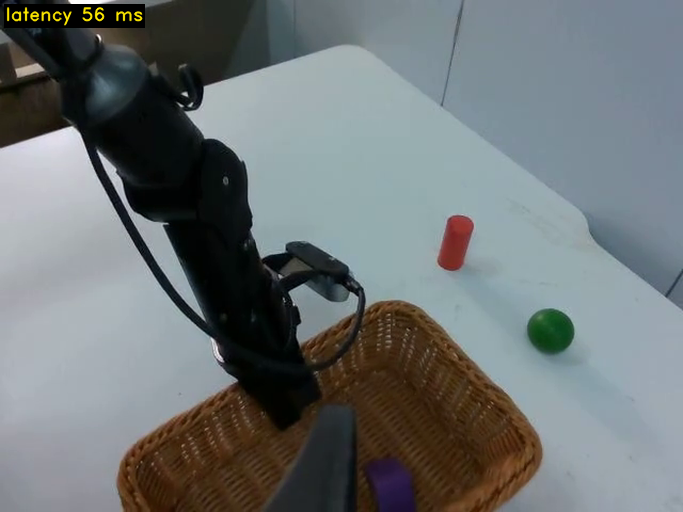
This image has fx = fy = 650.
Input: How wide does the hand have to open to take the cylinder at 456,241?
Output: 0.03 metres
